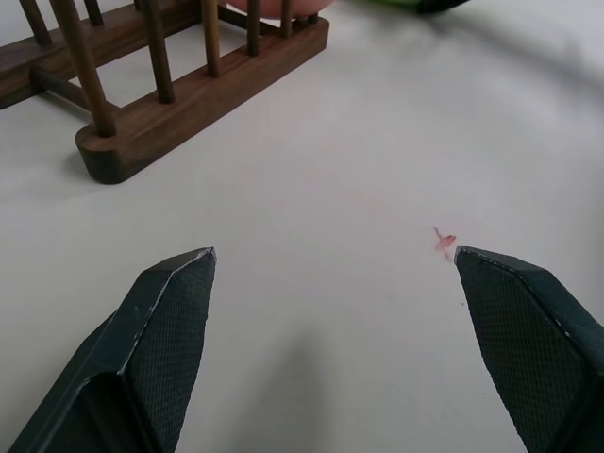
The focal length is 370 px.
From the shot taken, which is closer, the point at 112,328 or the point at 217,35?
the point at 112,328

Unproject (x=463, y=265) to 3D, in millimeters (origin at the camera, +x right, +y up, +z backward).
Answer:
(42, -10, -97)

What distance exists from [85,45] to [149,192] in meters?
0.06

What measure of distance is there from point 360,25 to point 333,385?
31.3 centimetres

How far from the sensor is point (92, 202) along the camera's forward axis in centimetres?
16.3

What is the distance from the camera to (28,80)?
0.21 meters

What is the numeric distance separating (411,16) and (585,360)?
375mm

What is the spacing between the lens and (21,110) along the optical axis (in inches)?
7.91

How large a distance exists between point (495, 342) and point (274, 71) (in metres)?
0.22

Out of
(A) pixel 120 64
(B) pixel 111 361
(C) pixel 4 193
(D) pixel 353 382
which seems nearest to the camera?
(B) pixel 111 361

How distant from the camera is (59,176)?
0.17 metres

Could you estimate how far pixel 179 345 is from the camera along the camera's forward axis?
0.08m

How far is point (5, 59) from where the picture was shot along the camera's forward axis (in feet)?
0.66

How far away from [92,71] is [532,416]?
18.2 centimetres

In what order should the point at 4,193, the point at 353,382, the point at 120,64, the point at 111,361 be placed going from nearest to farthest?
the point at 111,361
the point at 353,382
the point at 4,193
the point at 120,64

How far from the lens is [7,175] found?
167mm

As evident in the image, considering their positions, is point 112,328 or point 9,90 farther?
point 9,90

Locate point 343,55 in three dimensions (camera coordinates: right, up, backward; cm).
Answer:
(3.1, 13.4, -28.5)

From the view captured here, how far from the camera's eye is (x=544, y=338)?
0.216 ft

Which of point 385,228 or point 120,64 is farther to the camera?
point 120,64

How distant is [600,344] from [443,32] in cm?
34.7

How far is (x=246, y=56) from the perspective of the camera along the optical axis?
0.23 m

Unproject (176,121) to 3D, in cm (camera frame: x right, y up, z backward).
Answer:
(-6.5, 5.5, -19.0)
